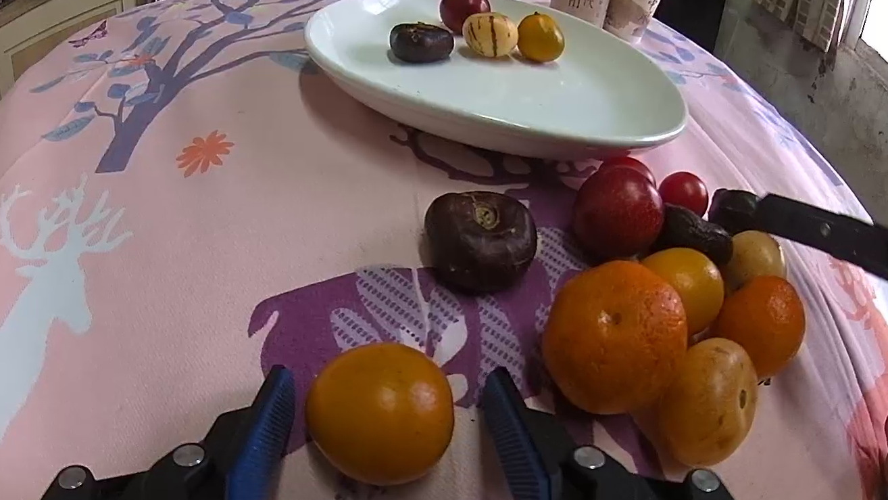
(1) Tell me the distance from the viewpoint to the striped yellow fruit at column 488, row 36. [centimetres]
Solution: 24.7
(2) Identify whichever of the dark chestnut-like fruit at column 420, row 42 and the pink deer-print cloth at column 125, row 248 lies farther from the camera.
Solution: dark chestnut-like fruit
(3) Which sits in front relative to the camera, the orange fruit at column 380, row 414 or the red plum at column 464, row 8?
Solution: orange fruit
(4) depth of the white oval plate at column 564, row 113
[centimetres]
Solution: 22.4
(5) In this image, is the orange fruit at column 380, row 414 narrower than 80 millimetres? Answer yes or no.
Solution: Yes
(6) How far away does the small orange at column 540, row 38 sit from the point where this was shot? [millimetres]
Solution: 251
